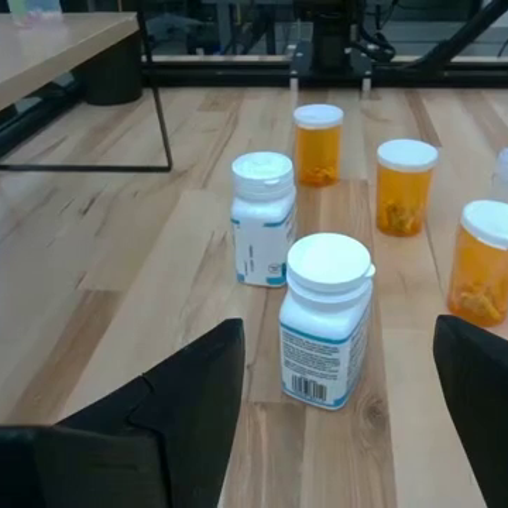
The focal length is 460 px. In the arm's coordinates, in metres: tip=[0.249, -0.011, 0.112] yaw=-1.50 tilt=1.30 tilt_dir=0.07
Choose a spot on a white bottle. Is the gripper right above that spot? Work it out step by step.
White bottle: at (325, 311)
Where the gripper would land: below the image
Gap right in the image ≈ 0.002 m
Gap up in the image ≈ 0.077 m
Image right, in the arm's axes = (cos(yaw), sin(yaw)) = (cos(-1.50), sin(-1.50)) = (0.071, -0.997)
Image up, in the arm's axes = (-sin(yaw), cos(yaw)) = (0.997, 0.071)
Move = gap right · image right + gap up · image up = 0.002 · (0.071, -0.997) + 0.077 · (0.997, 0.071) = (0.077, 0.003) m
Goal = tip + move = (0.249, -0.011) + (0.077, 0.003) = (0.326, -0.008) m
Distance to move = √(0.077² + 0.003²) = 0.077 m
Lined up (within 0.02 m)? 0.077 ≥ 0.02, so no
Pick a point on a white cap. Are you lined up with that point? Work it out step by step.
White cap: at (500, 225)
Where the gripper would land: below the image
Gap right in the image ≈ 0.105 m
Gap up in the image ≈ 0.143 m
Image right, in the arm's axes = (cos(yaw), sin(yaw)) = (cos(-1.50), sin(-1.50)) = (0.071, -0.997)
Image up, in the arm's axes = (-sin(yaw), cos(yaw)) = (0.997, 0.071)
Move = gap right · image right + gap up · image up = 0.105 · (0.071, -0.997) + 0.143 · (0.997, 0.071) = (0.150, -0.095) m
Goal = tip + move = (0.249, -0.011) + (0.150, -0.095) = (0.399, -0.106) m
Distance to move = √(0.150² + (-0.095)²) = 0.178 m
Lined up (within 0.02 m)? 0.178 ≥ 0.02, so no
